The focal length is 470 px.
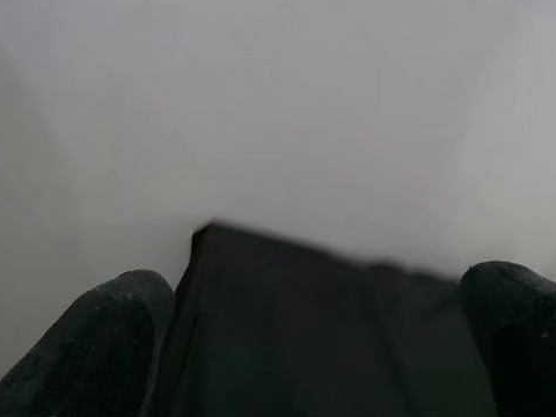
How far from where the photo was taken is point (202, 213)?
655mm

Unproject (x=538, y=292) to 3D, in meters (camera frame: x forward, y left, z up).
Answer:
(0.078, -0.044, -0.014)

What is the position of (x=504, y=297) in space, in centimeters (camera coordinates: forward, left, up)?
(8.4, -4.1, -1.6)

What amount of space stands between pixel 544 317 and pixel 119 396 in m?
0.068

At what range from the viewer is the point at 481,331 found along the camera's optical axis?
0.090 meters

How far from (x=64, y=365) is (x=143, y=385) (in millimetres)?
18

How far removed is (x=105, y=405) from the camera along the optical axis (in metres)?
0.069

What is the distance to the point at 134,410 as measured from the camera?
7.8cm

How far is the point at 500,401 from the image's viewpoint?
3.27 inches

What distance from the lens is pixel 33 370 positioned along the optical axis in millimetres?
66

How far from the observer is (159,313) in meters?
0.089

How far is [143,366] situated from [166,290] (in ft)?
0.074

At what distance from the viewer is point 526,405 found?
0.074 m

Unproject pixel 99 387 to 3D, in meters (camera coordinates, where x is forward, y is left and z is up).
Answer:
(0.068, 0.026, -0.026)

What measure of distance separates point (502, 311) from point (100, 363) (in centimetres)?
6.8

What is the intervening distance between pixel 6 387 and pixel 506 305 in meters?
0.081

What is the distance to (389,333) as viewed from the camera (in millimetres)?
533
